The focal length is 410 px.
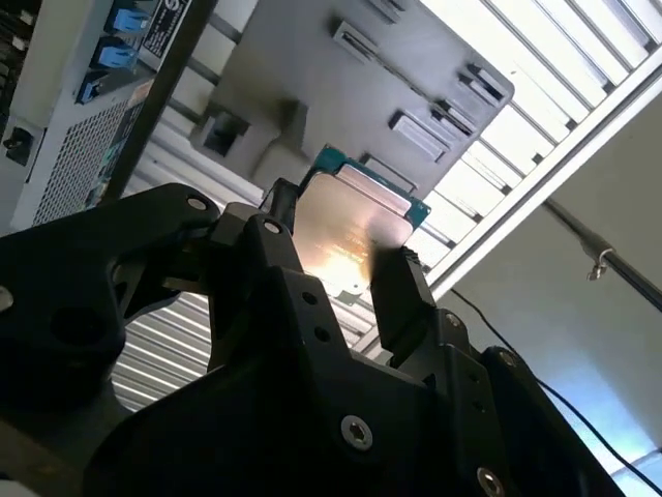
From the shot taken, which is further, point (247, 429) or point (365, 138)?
point (365, 138)

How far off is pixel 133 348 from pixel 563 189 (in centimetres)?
133.3

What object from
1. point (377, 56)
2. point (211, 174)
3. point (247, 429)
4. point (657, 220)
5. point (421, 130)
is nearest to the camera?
point (247, 429)

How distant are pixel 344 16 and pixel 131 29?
0.176 metres

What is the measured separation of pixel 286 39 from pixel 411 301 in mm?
282

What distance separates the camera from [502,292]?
1.556 metres

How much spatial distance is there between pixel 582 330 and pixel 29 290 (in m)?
1.978

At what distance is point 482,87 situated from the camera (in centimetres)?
33.4

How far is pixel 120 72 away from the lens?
27.9 cm

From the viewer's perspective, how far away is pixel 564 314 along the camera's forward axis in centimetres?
162.4

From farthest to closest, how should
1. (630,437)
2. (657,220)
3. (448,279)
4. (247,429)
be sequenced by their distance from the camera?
1. (630,437)
2. (657,220)
3. (448,279)
4. (247,429)

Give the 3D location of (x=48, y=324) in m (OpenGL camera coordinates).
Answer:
(-0.041, -0.011, -0.059)

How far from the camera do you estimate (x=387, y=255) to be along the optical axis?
0.146 meters

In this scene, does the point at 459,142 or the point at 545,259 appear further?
the point at 545,259

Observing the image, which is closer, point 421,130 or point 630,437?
point 421,130

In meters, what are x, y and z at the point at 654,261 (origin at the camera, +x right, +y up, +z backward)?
(1.193, -0.050, -1.489)

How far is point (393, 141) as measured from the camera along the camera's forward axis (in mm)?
375

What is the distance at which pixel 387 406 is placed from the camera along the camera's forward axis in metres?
0.078

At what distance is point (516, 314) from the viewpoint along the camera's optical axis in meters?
1.617

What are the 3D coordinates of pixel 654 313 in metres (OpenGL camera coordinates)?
(1.308, -0.264, -1.633)

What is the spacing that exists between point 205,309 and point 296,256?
1.353 ft

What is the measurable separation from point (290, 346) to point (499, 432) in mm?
44

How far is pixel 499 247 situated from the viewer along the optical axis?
144.8 centimetres
